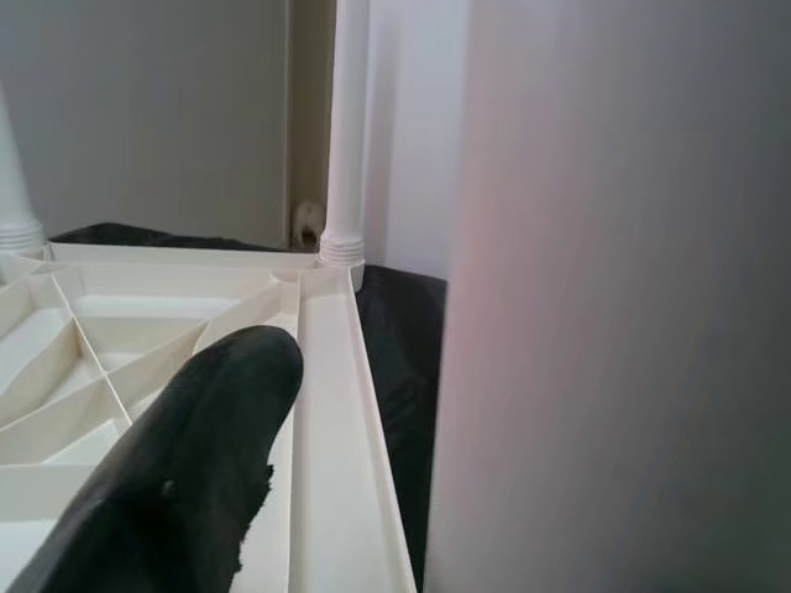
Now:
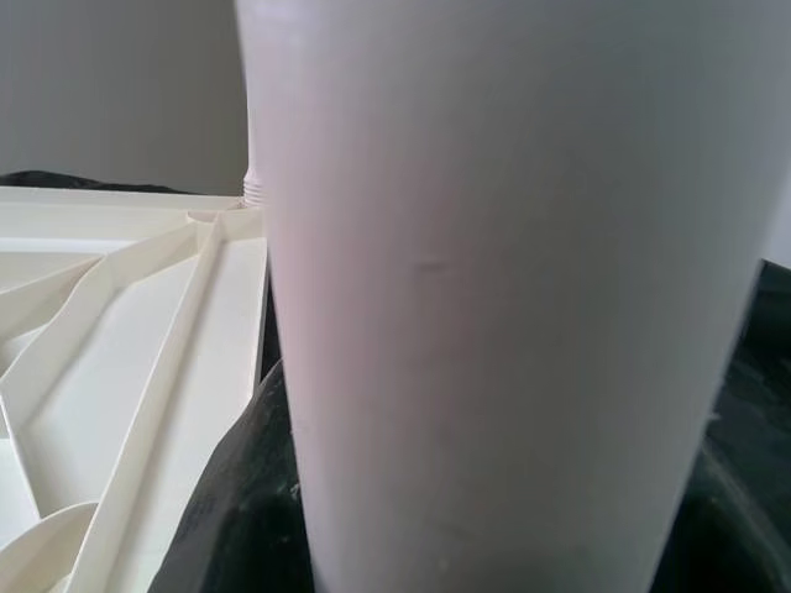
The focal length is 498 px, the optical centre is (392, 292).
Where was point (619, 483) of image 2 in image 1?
out of view
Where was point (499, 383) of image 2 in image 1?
out of view
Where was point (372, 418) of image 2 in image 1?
out of view
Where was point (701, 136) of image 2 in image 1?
out of view
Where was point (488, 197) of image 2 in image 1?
out of view
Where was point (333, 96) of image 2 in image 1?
out of view
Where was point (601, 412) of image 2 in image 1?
out of view
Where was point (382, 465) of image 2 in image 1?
out of view
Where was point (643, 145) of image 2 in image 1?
out of view
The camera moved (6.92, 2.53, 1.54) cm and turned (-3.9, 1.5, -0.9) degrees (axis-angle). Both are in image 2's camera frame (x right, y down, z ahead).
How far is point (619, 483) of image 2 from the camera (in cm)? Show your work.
Same point in image 1: out of view, so can't triangulate
Estimated depth ≈ 5.7 cm
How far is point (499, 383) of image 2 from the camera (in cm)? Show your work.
Same point in image 1: out of view, so can't triangulate
Estimated depth ≈ 5.0 cm
